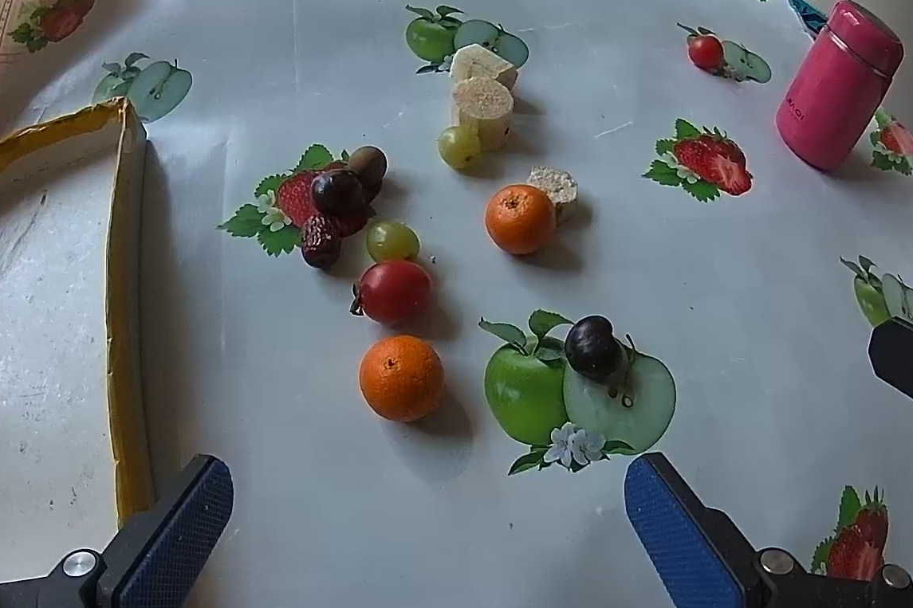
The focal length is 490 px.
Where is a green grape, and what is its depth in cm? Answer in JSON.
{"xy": [390, 241], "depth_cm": 23.4}
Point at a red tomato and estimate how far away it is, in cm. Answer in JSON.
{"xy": [394, 291], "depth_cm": 21.6}
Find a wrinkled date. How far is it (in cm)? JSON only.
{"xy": [322, 241], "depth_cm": 23.5}
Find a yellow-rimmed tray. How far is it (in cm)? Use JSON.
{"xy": [121, 307], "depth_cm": 20.5}
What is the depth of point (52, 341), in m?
0.222
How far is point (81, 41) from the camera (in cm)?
30.8
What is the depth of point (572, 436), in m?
0.206
